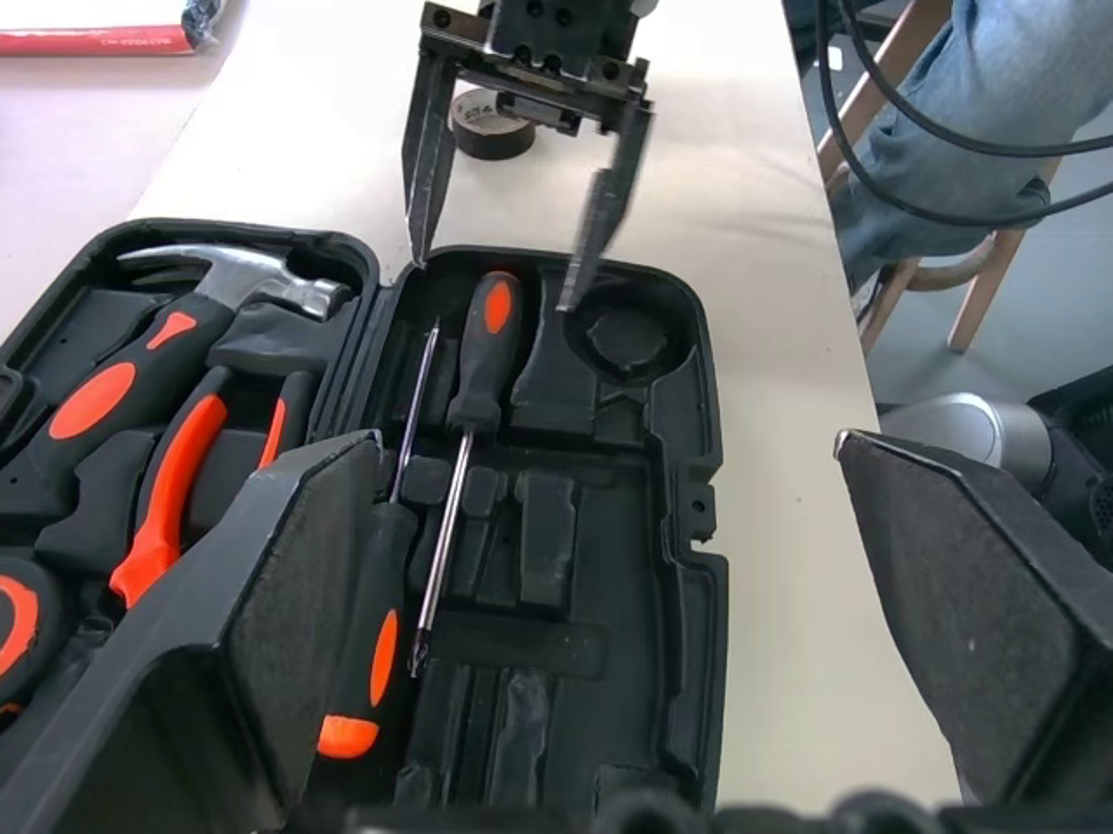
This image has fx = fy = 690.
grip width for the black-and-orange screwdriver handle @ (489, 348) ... 2.2 centimetres
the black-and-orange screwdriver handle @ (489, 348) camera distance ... 27.7 centimetres
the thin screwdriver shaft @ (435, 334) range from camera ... 29.1 centimetres
